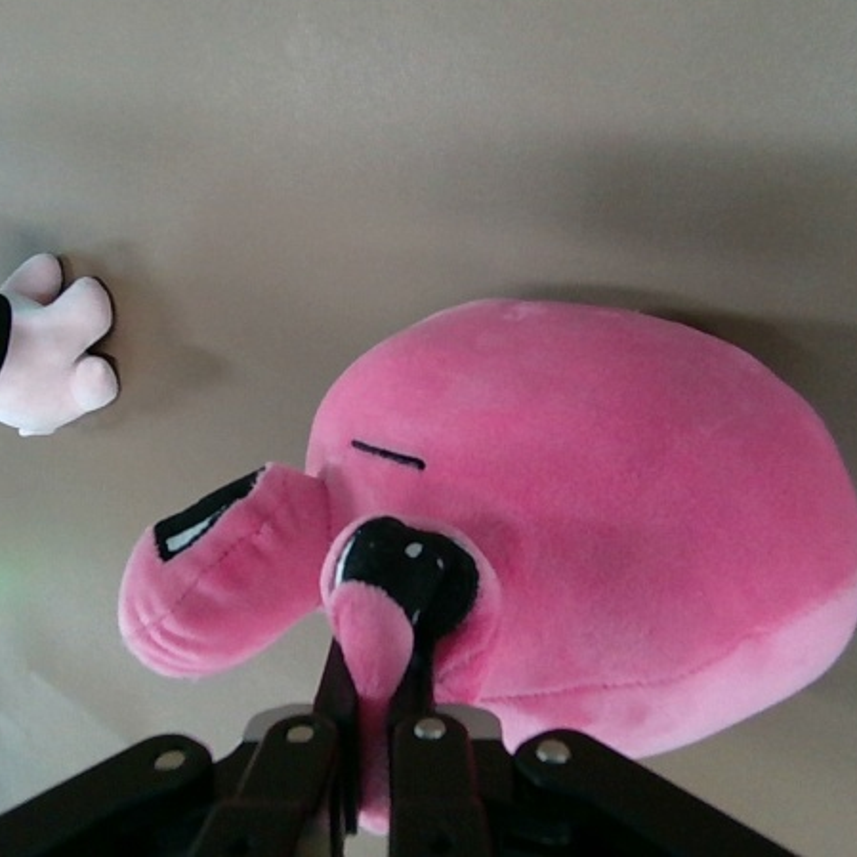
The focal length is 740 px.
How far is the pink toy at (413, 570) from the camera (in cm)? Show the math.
Physical size ≈ 20.5 cm
Edges: (134, 650), (835, 450)
Size in the image = √((835 - 134)² + (650 - 450)²) = 729 px
Depth = focal length × physical size / size in the image = 740 × 20.5 / 729 = 20.8 cm
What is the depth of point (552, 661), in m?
0.181
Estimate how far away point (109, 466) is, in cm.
57.5
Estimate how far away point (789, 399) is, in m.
0.225
